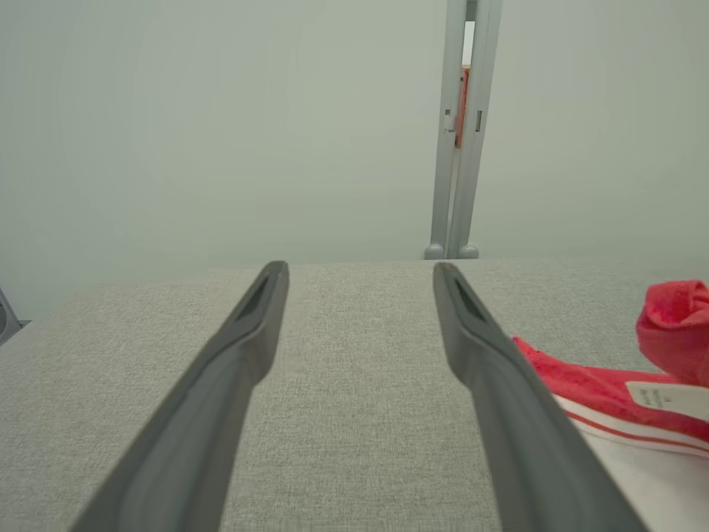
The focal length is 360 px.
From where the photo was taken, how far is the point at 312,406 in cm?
25.0

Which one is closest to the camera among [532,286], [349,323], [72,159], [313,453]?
[313,453]

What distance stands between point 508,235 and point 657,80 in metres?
0.355

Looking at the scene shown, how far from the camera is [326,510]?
0.635ft

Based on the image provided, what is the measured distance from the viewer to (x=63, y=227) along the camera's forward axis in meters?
0.723

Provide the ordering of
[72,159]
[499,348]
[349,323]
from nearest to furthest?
[499,348] < [349,323] < [72,159]

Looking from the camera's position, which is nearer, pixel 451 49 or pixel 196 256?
pixel 451 49

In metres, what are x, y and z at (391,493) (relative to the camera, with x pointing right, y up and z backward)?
(0.020, -0.125, -0.199)

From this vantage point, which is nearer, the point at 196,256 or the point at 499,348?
the point at 499,348

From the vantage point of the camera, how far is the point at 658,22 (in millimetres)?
546

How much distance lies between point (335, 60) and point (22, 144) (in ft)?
1.989

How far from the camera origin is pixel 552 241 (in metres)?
0.738

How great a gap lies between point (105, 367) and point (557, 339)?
370mm

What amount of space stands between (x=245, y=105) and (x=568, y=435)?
674mm

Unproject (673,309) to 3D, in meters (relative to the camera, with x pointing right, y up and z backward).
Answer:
(0.144, -0.020, -0.160)

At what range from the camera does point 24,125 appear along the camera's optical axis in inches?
24.50

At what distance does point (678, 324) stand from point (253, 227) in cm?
68.4

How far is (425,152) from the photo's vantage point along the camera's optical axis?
0.660m

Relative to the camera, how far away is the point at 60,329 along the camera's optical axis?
34.6 centimetres

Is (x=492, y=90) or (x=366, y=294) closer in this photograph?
(x=366, y=294)

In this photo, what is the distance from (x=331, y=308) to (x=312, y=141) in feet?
1.332

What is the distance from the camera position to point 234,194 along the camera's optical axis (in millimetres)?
695

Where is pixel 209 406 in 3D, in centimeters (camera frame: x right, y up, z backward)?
(-2.5, -2.5, -6.3)
